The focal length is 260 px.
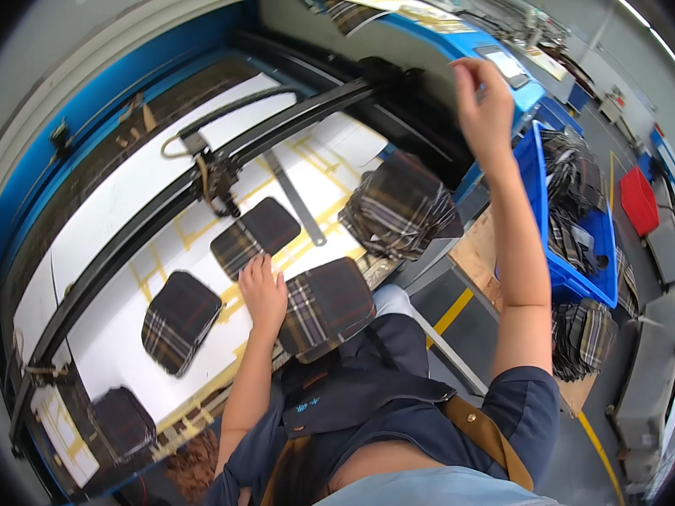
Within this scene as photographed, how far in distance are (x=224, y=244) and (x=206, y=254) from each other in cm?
5.0

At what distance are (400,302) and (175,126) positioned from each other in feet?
2.989

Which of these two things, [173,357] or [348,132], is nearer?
[173,357]

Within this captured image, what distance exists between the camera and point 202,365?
44.4cm

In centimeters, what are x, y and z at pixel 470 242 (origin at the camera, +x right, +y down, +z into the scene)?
(34.7, -2.7, 61.4)

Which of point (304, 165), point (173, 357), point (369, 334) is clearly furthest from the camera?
point (369, 334)

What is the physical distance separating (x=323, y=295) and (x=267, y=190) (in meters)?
0.285

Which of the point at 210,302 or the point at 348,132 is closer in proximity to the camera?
the point at 210,302

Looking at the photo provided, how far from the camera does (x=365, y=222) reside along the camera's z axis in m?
0.521

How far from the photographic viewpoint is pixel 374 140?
25.76 inches

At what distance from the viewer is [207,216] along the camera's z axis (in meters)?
0.586

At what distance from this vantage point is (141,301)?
1.533 ft

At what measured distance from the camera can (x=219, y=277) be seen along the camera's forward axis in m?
0.517

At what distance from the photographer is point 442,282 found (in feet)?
4.270

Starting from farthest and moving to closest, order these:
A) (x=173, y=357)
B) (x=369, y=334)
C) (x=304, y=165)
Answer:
(x=369, y=334) > (x=304, y=165) > (x=173, y=357)

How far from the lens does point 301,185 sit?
0.612 meters

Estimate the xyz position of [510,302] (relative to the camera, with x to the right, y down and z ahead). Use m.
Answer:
(0.254, 0.074, 0.317)

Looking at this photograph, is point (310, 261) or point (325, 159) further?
point (325, 159)

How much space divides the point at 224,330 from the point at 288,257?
209mm

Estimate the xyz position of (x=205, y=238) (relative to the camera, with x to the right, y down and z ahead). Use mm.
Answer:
(-306, -34, 549)

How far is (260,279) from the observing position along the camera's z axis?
48.9 cm

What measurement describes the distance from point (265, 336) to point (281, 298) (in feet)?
0.272

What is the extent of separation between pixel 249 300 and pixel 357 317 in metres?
0.218
